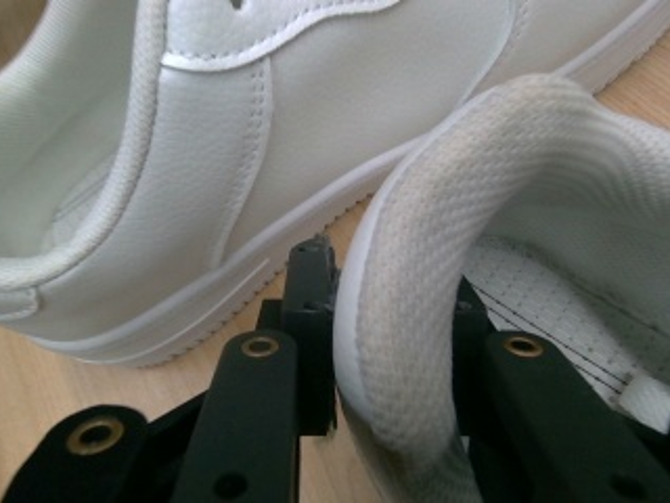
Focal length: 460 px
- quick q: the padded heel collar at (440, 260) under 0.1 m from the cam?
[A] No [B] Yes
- B
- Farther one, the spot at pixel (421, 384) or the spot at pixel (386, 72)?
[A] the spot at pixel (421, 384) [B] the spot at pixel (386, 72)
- B
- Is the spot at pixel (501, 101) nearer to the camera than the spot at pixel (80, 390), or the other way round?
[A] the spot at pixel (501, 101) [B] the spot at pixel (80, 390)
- A
